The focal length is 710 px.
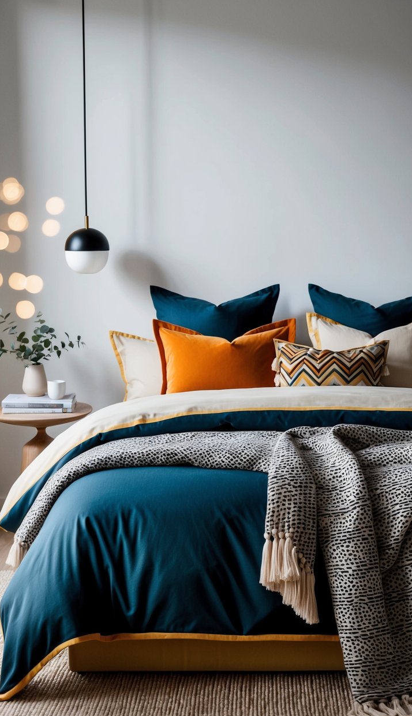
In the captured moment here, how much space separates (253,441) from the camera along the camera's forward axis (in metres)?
2.14

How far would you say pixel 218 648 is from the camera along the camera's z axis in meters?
1.94

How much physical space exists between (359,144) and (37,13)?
170 cm

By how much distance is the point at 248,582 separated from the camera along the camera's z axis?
185 centimetres

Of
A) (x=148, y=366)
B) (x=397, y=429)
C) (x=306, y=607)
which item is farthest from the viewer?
(x=148, y=366)

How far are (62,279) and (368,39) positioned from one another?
1.91m

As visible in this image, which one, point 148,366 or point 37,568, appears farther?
point 148,366

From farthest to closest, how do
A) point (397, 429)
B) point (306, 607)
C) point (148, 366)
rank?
point (148, 366) → point (397, 429) → point (306, 607)

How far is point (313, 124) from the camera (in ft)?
11.5

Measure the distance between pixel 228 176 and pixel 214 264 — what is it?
0.44m

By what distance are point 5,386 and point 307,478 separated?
84.9 inches

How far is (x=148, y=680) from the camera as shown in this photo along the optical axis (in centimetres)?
199

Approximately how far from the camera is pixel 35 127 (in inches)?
137

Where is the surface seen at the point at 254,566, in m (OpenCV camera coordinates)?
(0.13, 0.54, 1.85)

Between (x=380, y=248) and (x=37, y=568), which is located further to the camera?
(x=380, y=248)

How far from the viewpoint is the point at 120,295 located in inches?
142

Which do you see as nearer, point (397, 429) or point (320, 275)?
point (397, 429)

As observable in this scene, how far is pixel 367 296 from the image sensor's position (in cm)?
360

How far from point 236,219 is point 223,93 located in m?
0.61

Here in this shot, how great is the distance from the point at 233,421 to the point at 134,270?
1469mm

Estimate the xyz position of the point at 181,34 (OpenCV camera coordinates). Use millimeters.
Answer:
(-120, -1581, 3465)

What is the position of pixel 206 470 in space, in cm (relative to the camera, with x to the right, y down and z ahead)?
(0, 32, 201)

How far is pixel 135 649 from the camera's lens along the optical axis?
195 cm
